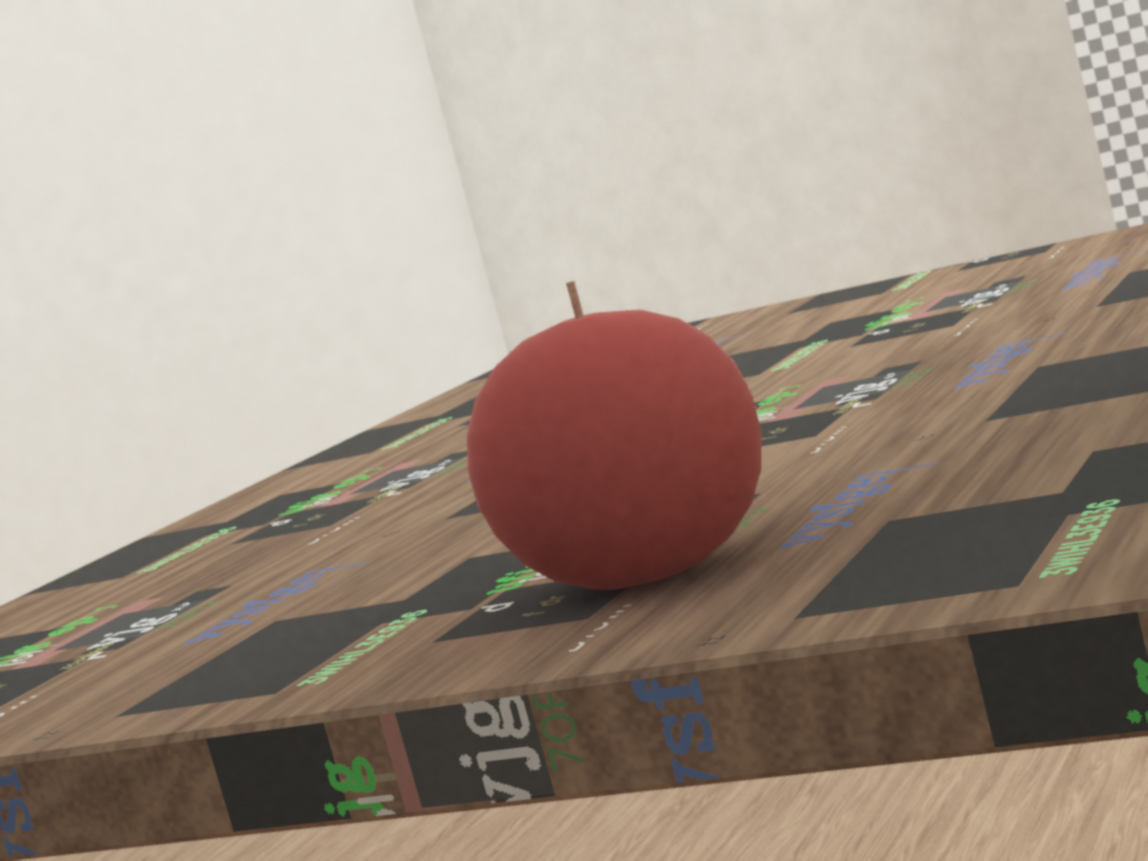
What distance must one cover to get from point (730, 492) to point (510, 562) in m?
0.12

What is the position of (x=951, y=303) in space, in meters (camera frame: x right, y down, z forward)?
(0.178, -0.060, 0.995)

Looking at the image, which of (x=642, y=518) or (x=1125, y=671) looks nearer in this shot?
(x=1125, y=671)

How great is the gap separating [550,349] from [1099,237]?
61.8 centimetres

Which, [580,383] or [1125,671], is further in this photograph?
[580,383]

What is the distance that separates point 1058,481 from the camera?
1.862 ft

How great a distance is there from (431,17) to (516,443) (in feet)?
13.02

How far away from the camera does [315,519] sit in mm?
852

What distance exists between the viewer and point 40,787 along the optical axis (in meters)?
0.57

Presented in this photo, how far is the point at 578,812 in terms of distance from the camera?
2.80 metres

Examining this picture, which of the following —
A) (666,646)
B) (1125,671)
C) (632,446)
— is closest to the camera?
(1125,671)

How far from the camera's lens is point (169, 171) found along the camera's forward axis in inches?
153.51

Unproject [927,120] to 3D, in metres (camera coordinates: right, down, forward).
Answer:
(0.631, -0.554, 3.754)

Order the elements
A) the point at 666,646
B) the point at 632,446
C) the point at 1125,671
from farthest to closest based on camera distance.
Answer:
the point at 632,446, the point at 666,646, the point at 1125,671

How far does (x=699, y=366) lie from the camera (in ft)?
1.81

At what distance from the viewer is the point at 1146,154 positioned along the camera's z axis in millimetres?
3290

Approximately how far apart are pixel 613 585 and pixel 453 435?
1.447 ft

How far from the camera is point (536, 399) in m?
0.55

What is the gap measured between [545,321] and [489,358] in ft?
0.49

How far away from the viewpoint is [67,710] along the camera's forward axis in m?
0.61

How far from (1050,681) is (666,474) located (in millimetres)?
127

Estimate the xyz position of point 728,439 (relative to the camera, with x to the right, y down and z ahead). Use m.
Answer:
(0.040, 0.002, 0.551)

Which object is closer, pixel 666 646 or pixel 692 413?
pixel 666 646
